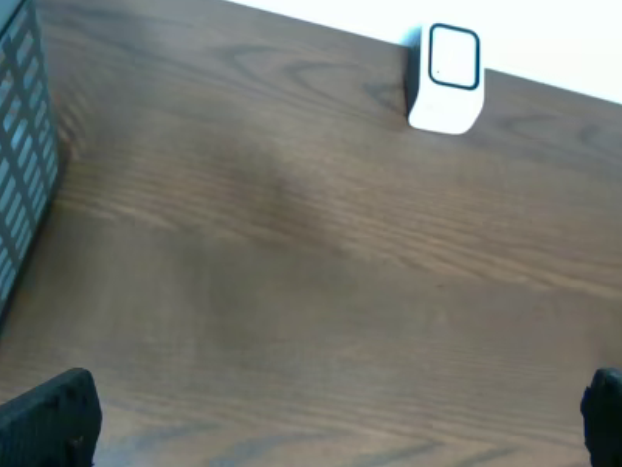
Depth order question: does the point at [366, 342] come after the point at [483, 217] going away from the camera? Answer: no
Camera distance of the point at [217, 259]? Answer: ~524 mm
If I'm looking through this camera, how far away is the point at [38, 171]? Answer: ~418 mm
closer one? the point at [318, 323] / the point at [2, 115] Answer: the point at [2, 115]
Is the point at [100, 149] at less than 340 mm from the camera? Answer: no
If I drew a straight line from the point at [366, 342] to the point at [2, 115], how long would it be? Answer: ~370 mm
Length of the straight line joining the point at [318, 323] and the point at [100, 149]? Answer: ~298 mm
